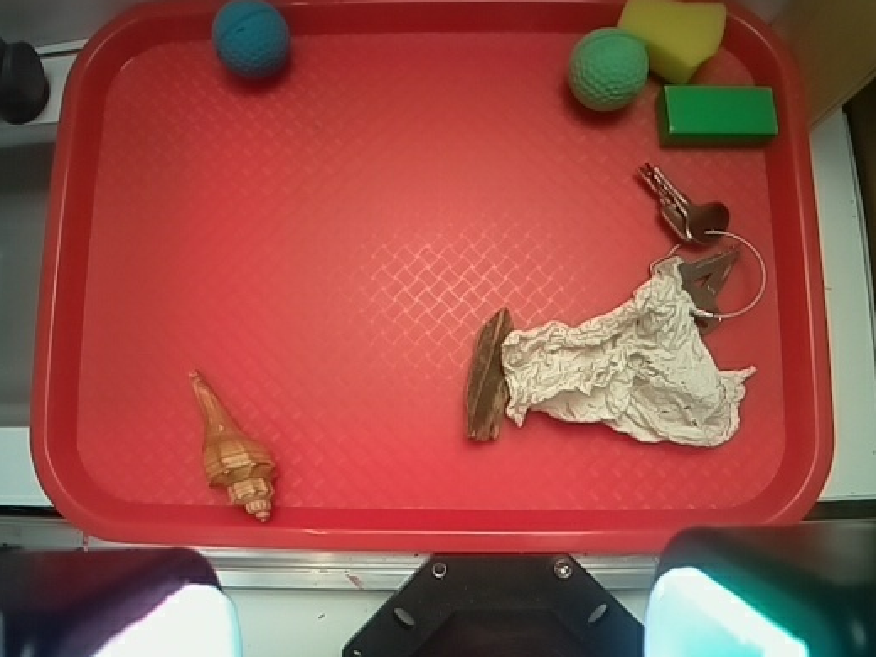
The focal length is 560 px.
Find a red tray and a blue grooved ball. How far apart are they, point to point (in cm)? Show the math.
Red tray: pixel (80, 305), depth ≈ 30.5 cm
Blue grooved ball: pixel (251, 36), depth ≈ 29.3 cm
Difference across the image ≈ 17.7 cm
Depth difference = 30.5 - 29.3 = 1.2 cm
Total distance = √(difference across the image² + depth difference²) = √(17.7² + 1.2²) = 17.7 cm
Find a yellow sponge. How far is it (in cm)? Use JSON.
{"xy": [673, 36], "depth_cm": 29.3}
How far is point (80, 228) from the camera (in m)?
0.306
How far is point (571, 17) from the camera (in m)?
0.308
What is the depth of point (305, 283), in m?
0.304
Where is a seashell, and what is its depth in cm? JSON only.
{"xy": [235, 448], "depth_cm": 27.7}
